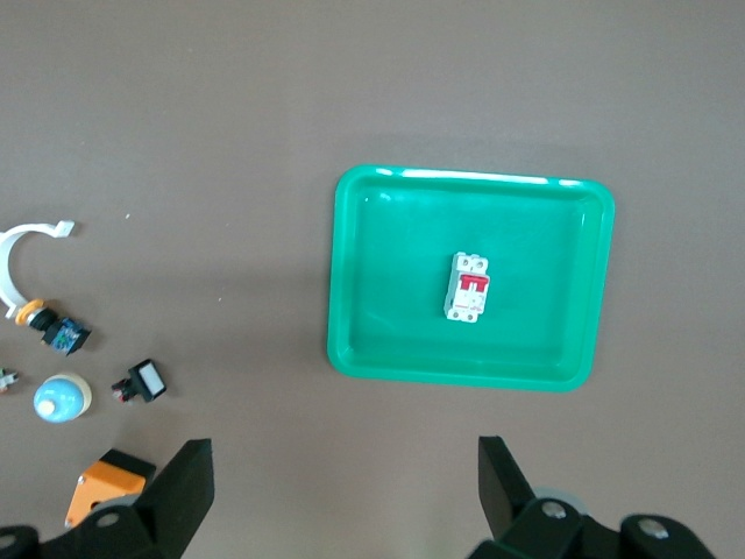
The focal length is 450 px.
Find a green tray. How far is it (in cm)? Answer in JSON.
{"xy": [541, 230], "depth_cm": 56.0}
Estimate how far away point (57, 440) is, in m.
0.628
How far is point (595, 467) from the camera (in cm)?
60.6
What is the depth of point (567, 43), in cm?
52.5
